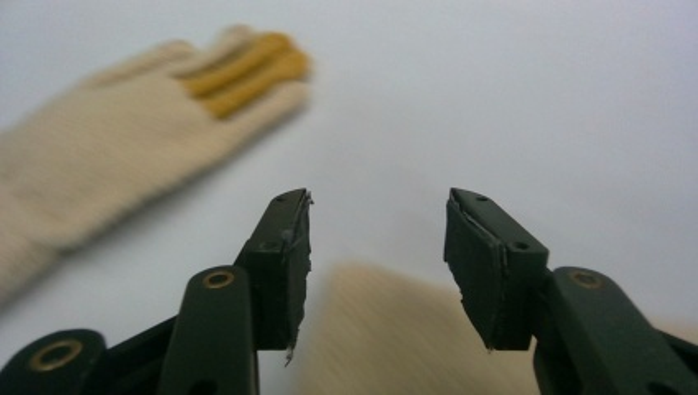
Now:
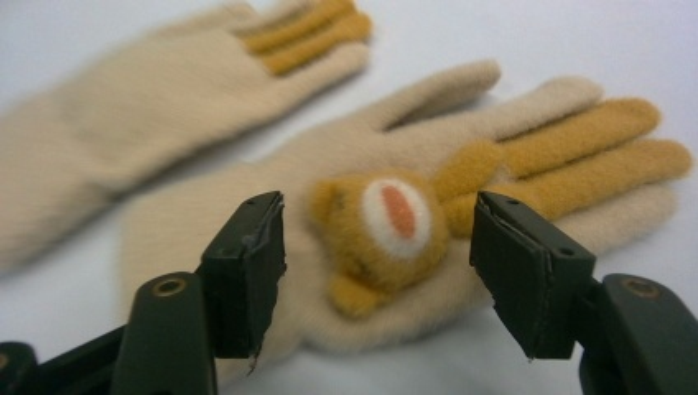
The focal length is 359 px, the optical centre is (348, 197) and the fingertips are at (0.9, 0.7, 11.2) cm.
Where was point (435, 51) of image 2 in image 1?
[375, 88]
